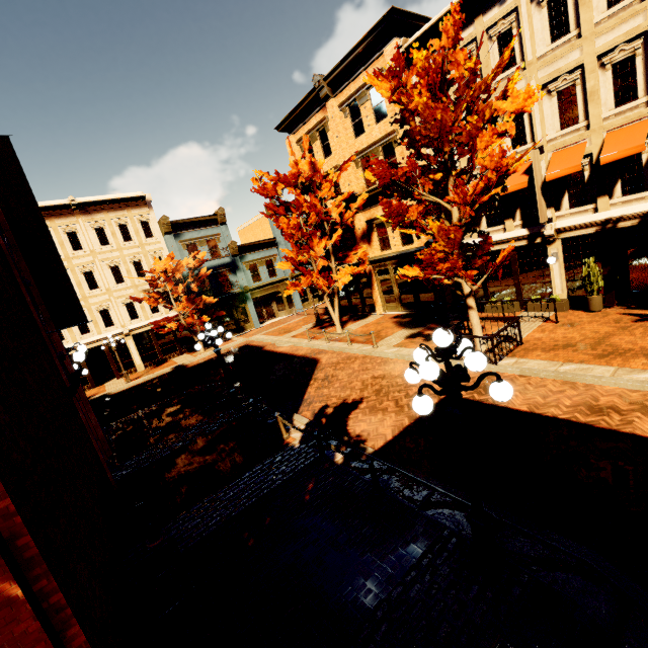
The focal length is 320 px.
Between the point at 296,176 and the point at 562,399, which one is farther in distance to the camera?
the point at 296,176

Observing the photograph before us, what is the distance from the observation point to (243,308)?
1224 inches

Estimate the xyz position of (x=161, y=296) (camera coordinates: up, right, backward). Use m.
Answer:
(2.22, -12.94, -25.80)

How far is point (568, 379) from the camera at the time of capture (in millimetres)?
9055

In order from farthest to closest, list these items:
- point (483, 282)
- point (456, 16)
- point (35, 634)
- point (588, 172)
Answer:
point (483, 282) > point (588, 172) > point (456, 16) > point (35, 634)

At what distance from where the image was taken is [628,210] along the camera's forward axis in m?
11.7

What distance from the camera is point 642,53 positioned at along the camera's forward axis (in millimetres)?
10445

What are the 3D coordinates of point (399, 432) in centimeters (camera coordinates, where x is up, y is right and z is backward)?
(-297, 206, -885)

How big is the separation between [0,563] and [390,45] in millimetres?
21580

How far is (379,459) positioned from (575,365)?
6617mm

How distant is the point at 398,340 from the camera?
52.9 feet

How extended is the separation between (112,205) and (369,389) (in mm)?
25149

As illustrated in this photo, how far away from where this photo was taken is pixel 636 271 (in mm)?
13344

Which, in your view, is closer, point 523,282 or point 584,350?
point 584,350

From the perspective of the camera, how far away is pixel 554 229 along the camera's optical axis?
1353 centimetres

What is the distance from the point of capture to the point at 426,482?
6660 mm

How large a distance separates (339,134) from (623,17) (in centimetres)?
1339

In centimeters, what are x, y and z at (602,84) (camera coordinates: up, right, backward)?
(839, 977, -1135)

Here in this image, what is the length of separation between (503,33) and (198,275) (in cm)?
2373

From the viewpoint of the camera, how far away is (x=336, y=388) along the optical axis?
12.9 metres

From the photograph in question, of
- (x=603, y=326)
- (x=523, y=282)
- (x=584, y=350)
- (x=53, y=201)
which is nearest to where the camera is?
(x=584, y=350)

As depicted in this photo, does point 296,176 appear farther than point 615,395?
Yes

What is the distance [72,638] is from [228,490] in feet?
16.1
